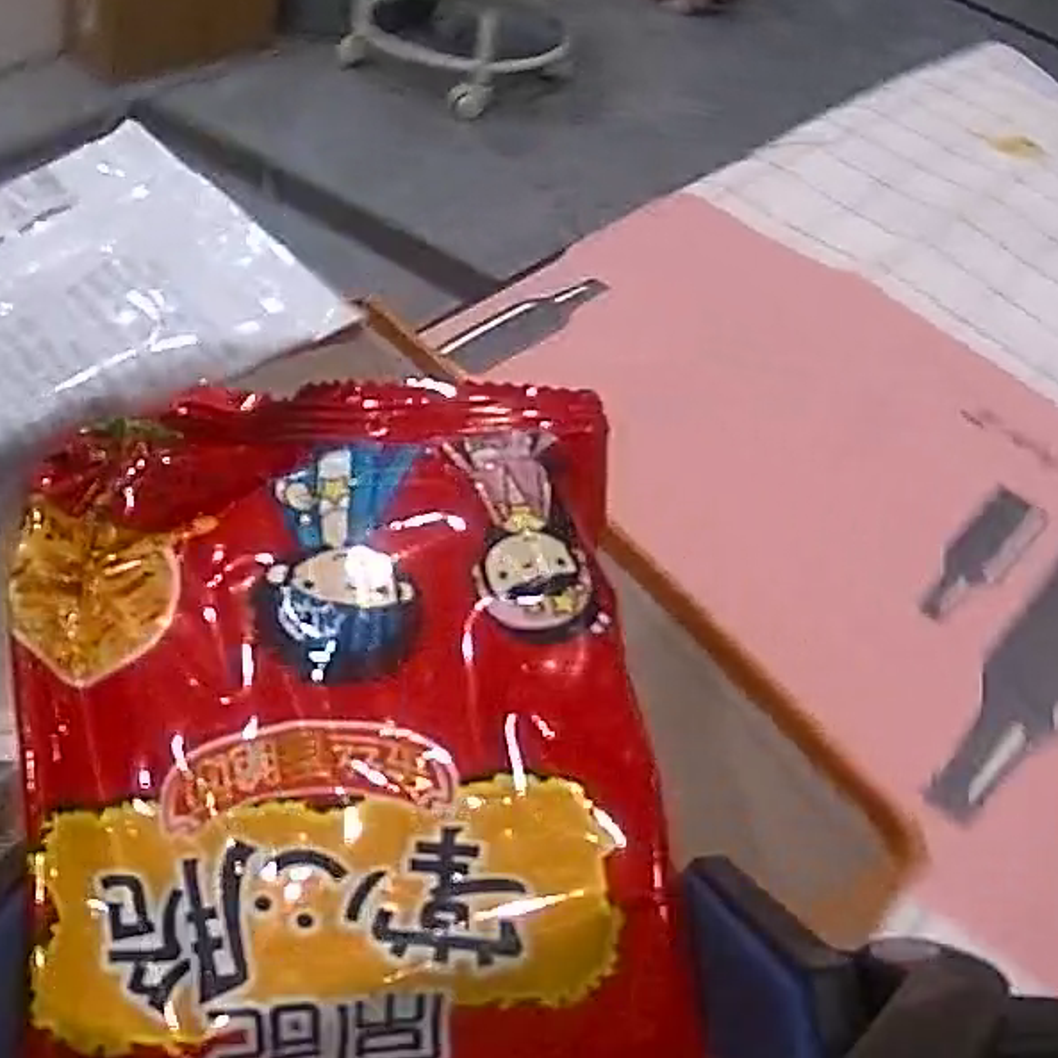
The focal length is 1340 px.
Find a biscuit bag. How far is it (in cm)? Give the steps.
Position in the image: (354, 901)
Edge pixels: (30, 822), (662, 815)
Apparent span = sqrt((662 - 30)^2 + (822 - 815)^2) = 632 px
Physical span ≈ 6.1 cm
Depth = focal length * physical span / apparent span = 1340 * 6.1 / 632 = 12.9 cm
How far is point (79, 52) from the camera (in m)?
1.624
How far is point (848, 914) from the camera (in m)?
0.252
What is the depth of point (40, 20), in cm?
160.0
